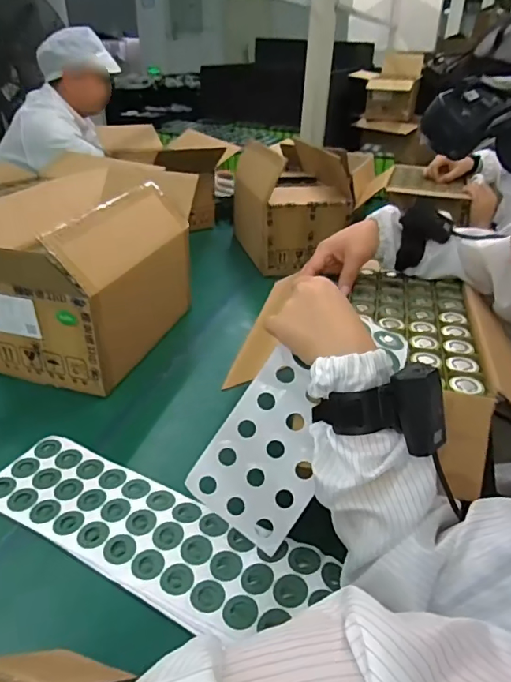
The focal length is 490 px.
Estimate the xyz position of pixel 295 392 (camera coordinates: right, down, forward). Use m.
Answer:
(0.038, 0.050, 0.467)

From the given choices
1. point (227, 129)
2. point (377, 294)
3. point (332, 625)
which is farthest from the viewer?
point (227, 129)

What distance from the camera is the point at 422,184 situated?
1.257m

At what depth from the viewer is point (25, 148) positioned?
1484 mm

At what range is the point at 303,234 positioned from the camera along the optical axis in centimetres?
103.2

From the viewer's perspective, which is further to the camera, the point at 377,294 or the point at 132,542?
the point at 377,294

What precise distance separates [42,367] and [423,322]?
1.706 feet

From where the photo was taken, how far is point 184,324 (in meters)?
0.869

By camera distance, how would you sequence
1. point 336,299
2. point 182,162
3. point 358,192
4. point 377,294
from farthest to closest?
point 358,192 > point 182,162 > point 377,294 > point 336,299

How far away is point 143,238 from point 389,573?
0.559 meters

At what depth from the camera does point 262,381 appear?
47.0cm

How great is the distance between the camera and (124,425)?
0.653 metres

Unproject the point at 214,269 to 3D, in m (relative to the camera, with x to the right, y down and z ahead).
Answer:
(-0.093, -0.163, 1.114)

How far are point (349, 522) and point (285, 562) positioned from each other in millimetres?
100

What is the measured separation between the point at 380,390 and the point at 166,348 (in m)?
0.479

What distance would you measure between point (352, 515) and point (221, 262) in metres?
0.826

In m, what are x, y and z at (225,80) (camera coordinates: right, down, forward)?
(-0.136, -1.199, 2.246)

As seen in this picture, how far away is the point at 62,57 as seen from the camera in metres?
1.439

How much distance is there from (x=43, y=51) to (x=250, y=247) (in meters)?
0.937

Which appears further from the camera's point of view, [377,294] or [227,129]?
[227,129]

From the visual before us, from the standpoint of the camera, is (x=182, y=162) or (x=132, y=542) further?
(x=182, y=162)

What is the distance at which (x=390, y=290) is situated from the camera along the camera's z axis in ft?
2.151

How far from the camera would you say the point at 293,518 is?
1.543 feet
